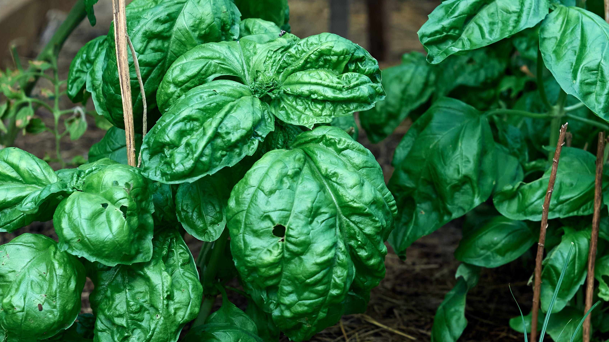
3D distance between the bamboo stake @ (x=593, y=260) and the basil plant @ (x=187, y=177): 25 centimeters
more distant of the bamboo stake @ (x=593, y=260) / the basil plant @ (x=187, y=177): The bamboo stake
the large green basil leaf @ (x=310, y=229) camera range: 60 centimeters
real distance the large green basil leaf @ (x=310, y=229) to pixel (x=177, y=80): 11 centimeters
d_depth(pixel (x=608, y=255), pixel (x=196, y=140)): 13 centimeters
